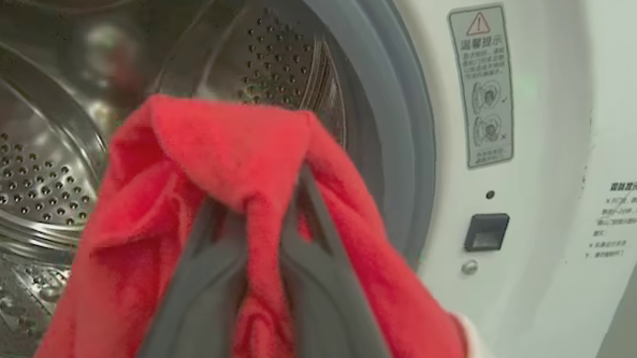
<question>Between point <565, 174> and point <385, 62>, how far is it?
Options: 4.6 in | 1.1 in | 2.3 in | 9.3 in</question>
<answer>4.6 in</answer>
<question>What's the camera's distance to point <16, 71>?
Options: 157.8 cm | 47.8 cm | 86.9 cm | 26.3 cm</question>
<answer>47.8 cm</answer>
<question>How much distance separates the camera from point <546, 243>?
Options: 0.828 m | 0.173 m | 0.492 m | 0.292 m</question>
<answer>0.292 m</answer>
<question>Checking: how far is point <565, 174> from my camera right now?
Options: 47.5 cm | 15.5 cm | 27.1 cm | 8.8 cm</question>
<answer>27.1 cm</answer>
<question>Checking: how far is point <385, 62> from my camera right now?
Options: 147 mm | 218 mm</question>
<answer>218 mm</answer>
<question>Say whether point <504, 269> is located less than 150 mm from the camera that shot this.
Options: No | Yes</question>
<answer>No</answer>
